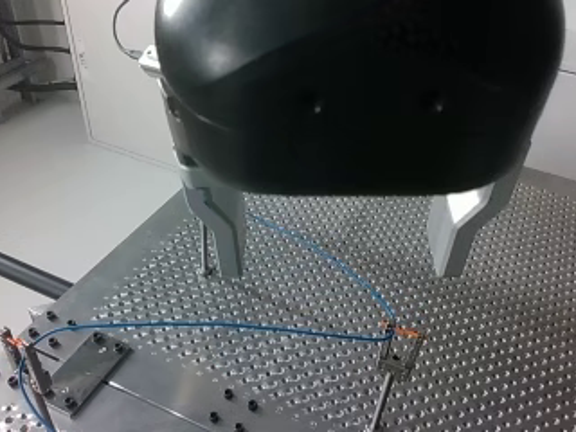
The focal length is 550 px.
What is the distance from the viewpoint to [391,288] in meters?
0.746

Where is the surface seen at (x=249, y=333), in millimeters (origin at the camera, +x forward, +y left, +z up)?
(668, 47, -145)

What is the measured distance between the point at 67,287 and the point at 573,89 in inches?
46.85

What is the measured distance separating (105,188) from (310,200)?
52.24 inches

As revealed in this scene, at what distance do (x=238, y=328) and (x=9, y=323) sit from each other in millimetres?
1124

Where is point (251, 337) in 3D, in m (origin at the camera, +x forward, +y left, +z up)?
(0.665, 0.045, -0.148)

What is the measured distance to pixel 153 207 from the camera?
1.943 meters

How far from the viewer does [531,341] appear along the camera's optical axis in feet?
2.266

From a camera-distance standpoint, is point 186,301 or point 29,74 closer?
point 186,301

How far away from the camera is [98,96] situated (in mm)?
2057

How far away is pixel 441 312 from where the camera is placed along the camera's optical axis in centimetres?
71.9

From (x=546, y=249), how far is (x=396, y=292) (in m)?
0.271

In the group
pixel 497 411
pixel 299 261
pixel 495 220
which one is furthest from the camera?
pixel 495 220

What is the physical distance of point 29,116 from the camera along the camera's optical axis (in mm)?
2362

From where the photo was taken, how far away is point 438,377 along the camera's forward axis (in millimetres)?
638

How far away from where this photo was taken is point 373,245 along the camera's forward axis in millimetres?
816

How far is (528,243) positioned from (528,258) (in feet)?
0.114

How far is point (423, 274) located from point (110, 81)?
1.573m

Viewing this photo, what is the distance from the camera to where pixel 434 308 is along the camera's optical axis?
72.4 cm

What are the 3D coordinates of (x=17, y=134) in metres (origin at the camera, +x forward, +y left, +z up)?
(2.248, 1.095, 0.331)

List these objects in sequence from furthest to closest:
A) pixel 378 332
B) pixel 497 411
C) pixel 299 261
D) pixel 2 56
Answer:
pixel 2 56
pixel 299 261
pixel 378 332
pixel 497 411

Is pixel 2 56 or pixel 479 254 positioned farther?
pixel 2 56

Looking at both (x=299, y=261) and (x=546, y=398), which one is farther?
(x=299, y=261)
